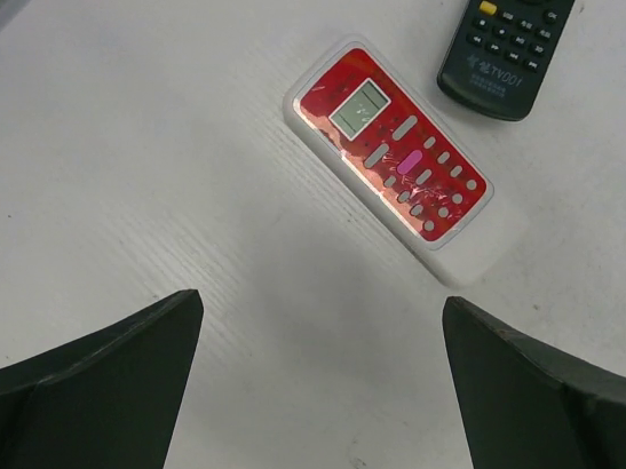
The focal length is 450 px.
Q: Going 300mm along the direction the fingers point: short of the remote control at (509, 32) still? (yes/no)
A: no
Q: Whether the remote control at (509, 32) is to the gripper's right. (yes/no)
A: yes
